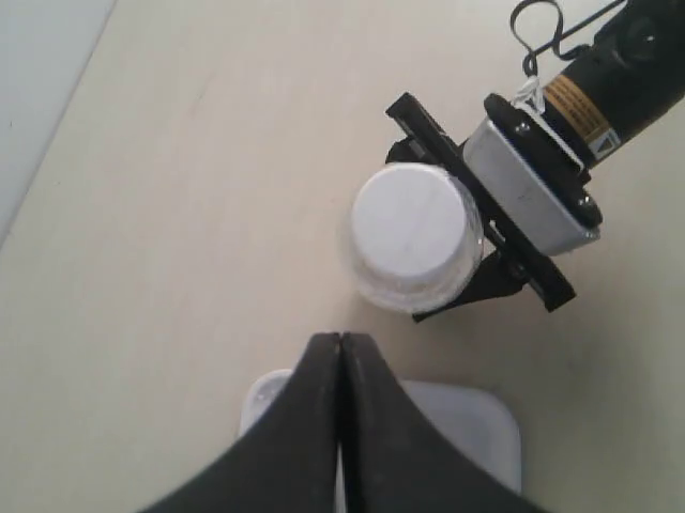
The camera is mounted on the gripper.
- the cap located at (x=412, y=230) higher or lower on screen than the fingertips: higher
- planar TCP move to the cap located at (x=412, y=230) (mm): right: 24 / up: 7
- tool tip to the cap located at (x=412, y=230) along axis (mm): 75
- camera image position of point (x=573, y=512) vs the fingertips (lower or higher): lower
